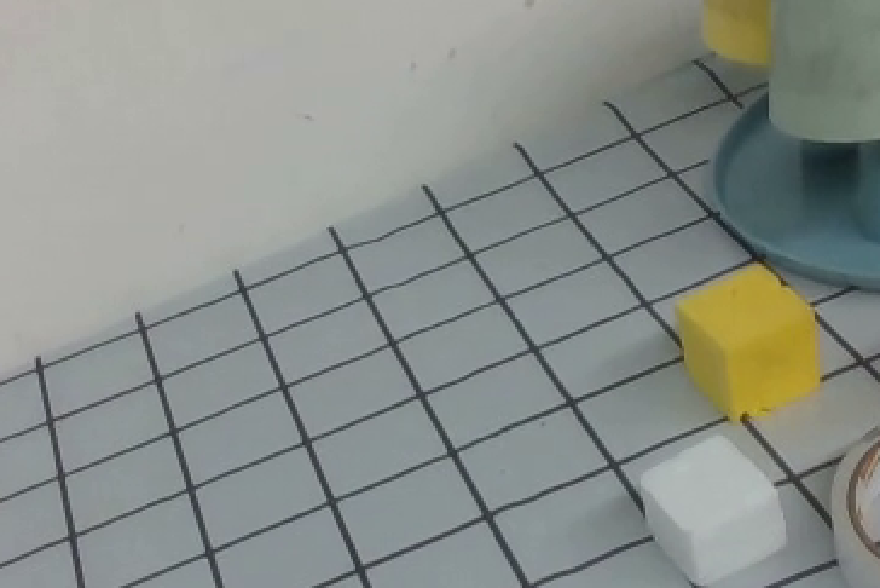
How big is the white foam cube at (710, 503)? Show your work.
True size ≈ 4.0 cm
Edge pixels: (685, 452), (742, 567)
Size in the image = √((742 − 685)² + (567 − 452)²) = 128 px
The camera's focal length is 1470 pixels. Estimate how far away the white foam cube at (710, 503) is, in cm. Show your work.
Distance = focal length × true size / size in the image = 1470 × 4.0 / 128 = 45.9 cm
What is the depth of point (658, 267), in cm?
59.2
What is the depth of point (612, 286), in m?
0.591
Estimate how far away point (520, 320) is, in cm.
58.9
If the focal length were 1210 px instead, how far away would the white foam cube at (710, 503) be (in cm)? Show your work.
Distance = focal length × true size / size in the image = 1210 × 4.0 / 128 = 37.8 cm
